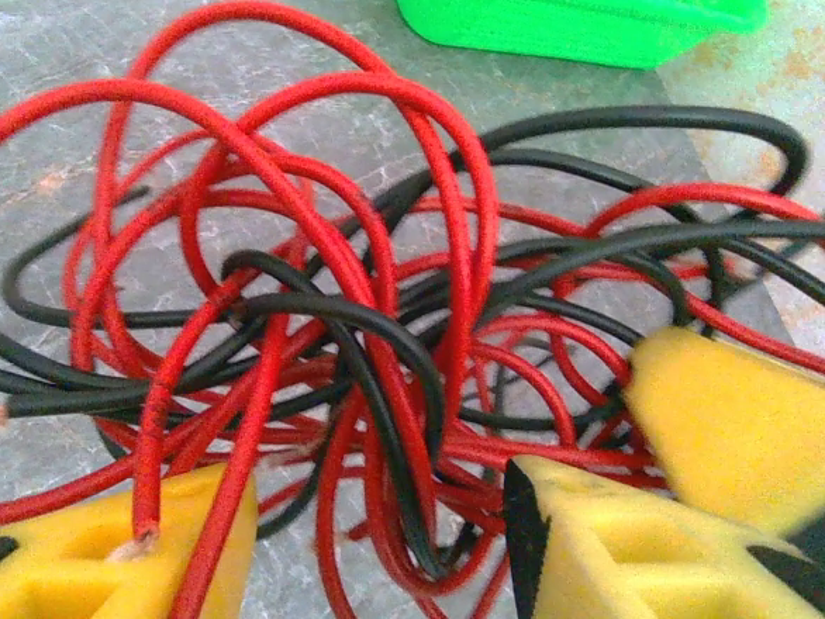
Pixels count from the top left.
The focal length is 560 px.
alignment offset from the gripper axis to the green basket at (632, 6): Right by 18.6 cm / up by 7.9 cm.
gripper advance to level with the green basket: 38.2 cm.
